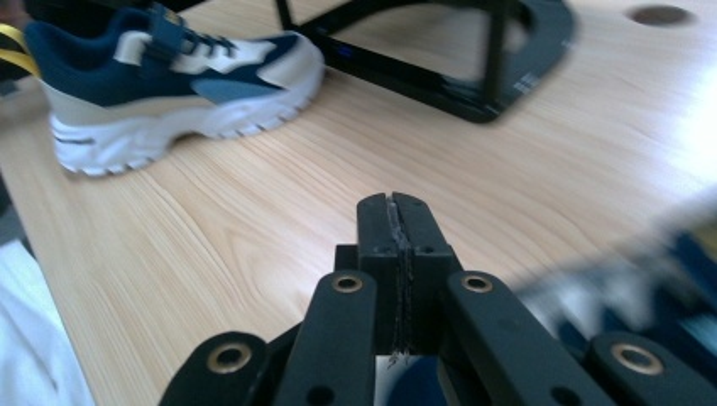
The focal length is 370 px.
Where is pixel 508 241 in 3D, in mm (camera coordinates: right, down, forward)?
(83, 21, 202)

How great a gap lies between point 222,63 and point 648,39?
35.9 centimetres

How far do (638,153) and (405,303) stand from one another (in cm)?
23.3

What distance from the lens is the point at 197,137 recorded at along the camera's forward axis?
0.314 meters

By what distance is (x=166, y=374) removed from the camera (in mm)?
178

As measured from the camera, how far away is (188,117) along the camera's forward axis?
0.952 feet

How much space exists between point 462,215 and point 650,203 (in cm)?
10.3

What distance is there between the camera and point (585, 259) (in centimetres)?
18.8

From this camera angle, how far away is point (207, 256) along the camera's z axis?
0.736 feet

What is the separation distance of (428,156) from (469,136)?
36mm

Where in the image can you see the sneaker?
(169,76)

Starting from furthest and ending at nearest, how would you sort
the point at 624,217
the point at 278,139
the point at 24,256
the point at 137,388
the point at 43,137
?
the point at 43,137, the point at 24,256, the point at 278,139, the point at 624,217, the point at 137,388

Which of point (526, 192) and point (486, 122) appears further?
point (486, 122)

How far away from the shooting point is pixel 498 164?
24.2 centimetres

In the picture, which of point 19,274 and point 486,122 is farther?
point 19,274

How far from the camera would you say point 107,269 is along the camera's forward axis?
228 mm

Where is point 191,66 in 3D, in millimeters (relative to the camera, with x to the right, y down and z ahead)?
(-122, -100, 269)

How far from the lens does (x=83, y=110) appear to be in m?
0.262
